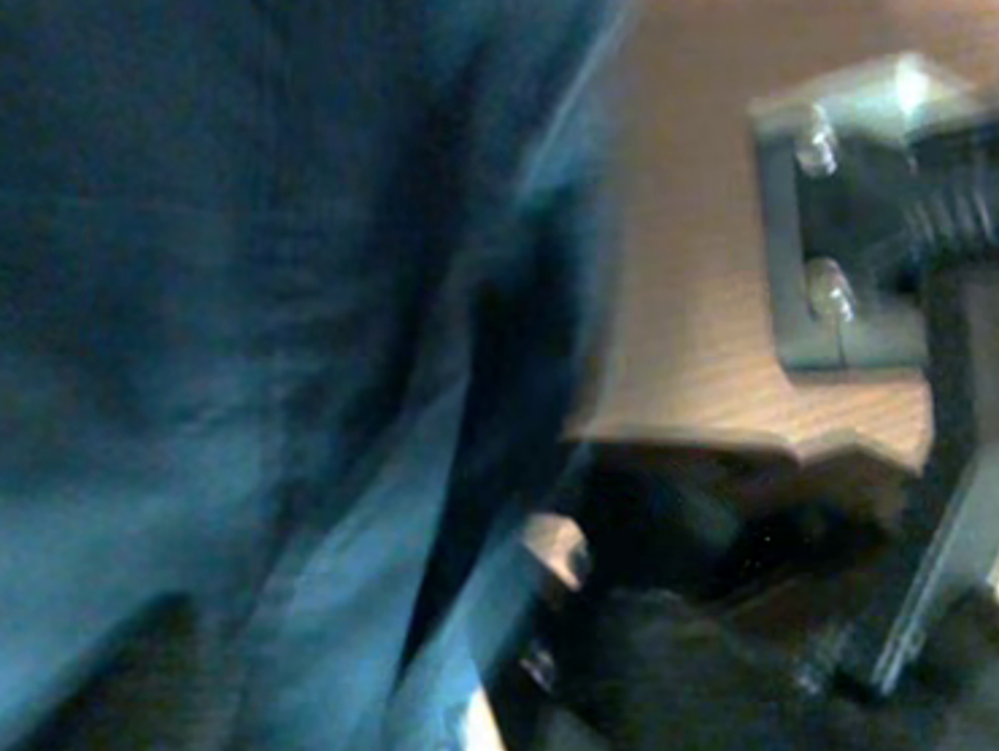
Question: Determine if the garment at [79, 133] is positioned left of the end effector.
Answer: yes

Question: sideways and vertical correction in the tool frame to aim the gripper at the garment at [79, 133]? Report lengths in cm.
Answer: 6.5 centimeters left and 3.2 centimeters up

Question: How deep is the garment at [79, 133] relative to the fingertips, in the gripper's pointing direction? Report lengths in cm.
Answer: roughly 9.2 centimeters

